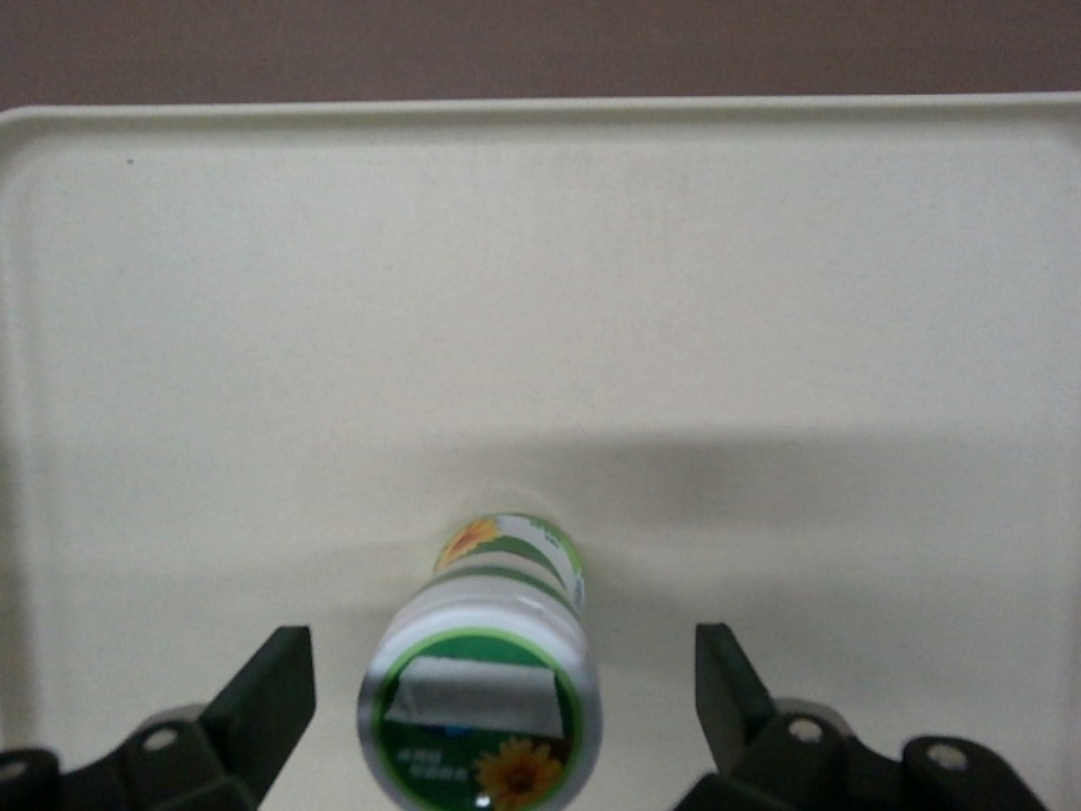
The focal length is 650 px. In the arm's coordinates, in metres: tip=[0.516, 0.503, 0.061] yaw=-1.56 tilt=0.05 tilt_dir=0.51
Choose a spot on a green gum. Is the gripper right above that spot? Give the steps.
Green gum: at (482, 712)
Spot straight below the gripper: (507, 630)
Error right in the picture ≈ -0.002 m
Error up in the picture ≈ -0.007 m
Picture right, in the arm's axes = (cos(yaw), sin(yaw)) = (cos(-1.56), sin(-1.56)) = (0.011, -1.000)
Picture up, in the arm's axes = (-sin(yaw), cos(yaw)) = (1.000, 0.011)
Move = error right × picture right + error up × picture up = -0.002 × (0.011, -1.000) + (-0.007) × (1.000, 0.011) = (-0.007, 0.002) m
Goal = tip + move = (0.516, 0.503) + (-0.007, 0.002) = (0.509, 0.505) m
Length of the move = √((-0.007)² + 0.002²) = 0.007 m
Lined up (within 0.02 m)? 0.007 < 0.02, so yes
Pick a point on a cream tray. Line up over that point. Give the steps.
Cream tray: at (541, 304)
Spot straight below the gripper: (507, 630)
Error right in the picture ≈ 0.008 m
Error up in the picture ≈ 0.081 m
Picture right, in the arm's axes = (cos(yaw), sin(yaw)) = (cos(-1.56), sin(-1.56)) = (0.011, -1.000)
Picture up, in the arm's axes = (-sin(yaw), cos(yaw)) = (1.000, 0.011)
Move = error right × picture right + error up × picture up = 0.008 × (0.011, -1.000) + 0.081 × (1.000, 0.011) = (0.081, -0.007) m
Goal = tip + move = (0.516, 0.503) + (0.081, -0.007) = (0.597, 0.496) m
Length of the move = √(0.081² + (-0.007)²) = 0.081 m
Already lined up (within 0.02 m)? 0.081 ≥ 0.02, so no
